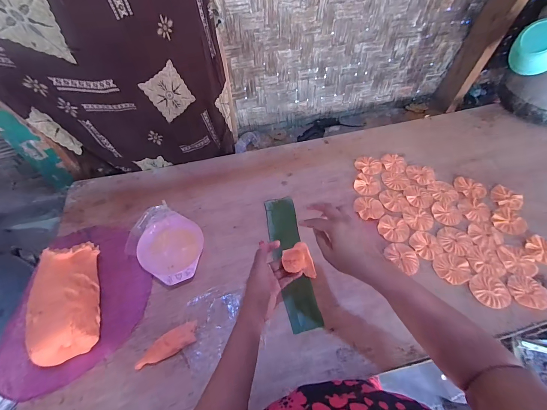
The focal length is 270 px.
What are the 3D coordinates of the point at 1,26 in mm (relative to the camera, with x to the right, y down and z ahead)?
(-492, -324, 498)

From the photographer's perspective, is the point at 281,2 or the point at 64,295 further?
the point at 281,2

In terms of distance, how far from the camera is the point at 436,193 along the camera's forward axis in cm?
75.5

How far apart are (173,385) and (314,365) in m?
0.263

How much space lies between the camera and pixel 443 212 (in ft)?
2.360

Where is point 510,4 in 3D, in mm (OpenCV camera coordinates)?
(673, -570, 780)

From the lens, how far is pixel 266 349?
532 mm

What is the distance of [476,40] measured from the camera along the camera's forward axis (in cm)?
89.4

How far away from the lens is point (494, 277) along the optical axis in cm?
61.3

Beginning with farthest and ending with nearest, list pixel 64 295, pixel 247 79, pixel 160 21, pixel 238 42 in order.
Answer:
pixel 247 79 → pixel 238 42 → pixel 160 21 → pixel 64 295

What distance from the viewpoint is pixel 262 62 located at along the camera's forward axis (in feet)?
2.749

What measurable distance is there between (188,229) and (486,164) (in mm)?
879

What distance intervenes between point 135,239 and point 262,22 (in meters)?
0.651

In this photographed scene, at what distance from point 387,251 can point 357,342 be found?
21.7 cm

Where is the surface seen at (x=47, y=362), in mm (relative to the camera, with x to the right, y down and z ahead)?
(-380, 264, 461)

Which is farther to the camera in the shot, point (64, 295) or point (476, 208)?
point (476, 208)

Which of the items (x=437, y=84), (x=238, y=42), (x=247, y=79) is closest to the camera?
(x=238, y=42)

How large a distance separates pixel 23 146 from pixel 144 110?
14.18 inches

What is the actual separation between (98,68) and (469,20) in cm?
108.6

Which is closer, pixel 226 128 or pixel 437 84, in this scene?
pixel 226 128

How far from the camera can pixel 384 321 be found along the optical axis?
1.858 ft

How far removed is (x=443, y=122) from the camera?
0.886 meters

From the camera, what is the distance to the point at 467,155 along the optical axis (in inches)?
33.55
